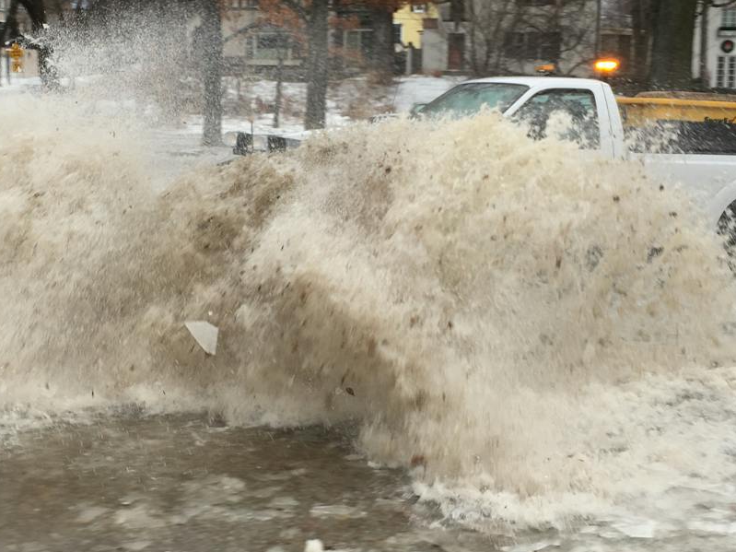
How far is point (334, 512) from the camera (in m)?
4.352
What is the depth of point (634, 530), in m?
4.148
